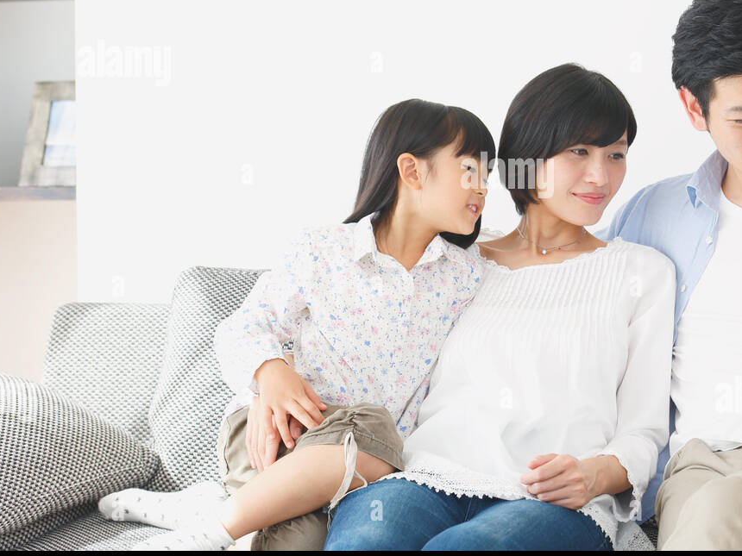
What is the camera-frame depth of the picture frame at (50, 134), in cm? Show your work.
Opposite edges: (47, 81), (47, 186)
Physical size parallel to the image plane ≈ 31.8 cm
Size in the image = 186 − 81 = 105 px
Focal length ≈ 920 px
Depth = focal length × physical size ÷ size in the image = 920 × 31.8 ÷ 105 = 278.6 cm
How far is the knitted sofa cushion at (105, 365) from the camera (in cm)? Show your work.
Opposite edges: (145, 304), (145, 444)
Physical size parallel to the image plane ≈ 31.4 cm
Size in the image = 444 − 304 = 140 px
Depth = focal length × physical size ÷ size in the image = 920 × 31.4 ÷ 140 = 206.3 cm
